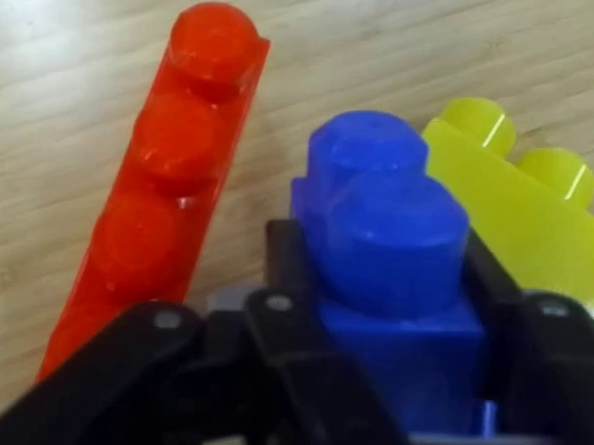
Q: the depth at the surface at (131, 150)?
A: 19.8 cm
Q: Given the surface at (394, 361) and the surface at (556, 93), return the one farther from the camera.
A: The surface at (556, 93)
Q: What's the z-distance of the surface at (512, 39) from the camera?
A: 29.1 cm
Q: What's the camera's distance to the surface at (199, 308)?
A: 24.5 cm
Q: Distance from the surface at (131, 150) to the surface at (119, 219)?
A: 2.0 cm
